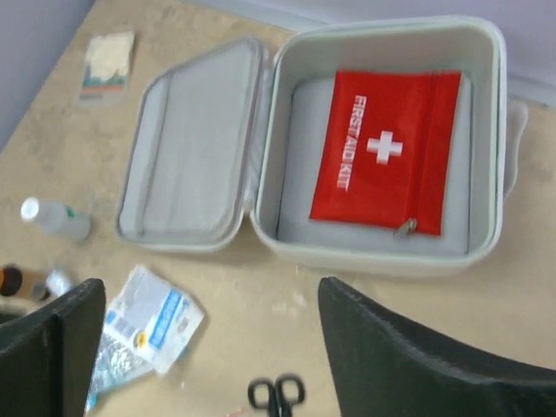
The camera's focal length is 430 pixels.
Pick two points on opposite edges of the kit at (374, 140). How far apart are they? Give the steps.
True size ≈ 46.1 cm
Endpoints: (139, 117), (516, 154)
Size in pixels = √((516 - 139)² + (154 - 117)²) = 379 px
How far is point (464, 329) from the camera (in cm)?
42.6
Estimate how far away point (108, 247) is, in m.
0.59
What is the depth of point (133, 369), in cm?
52.1
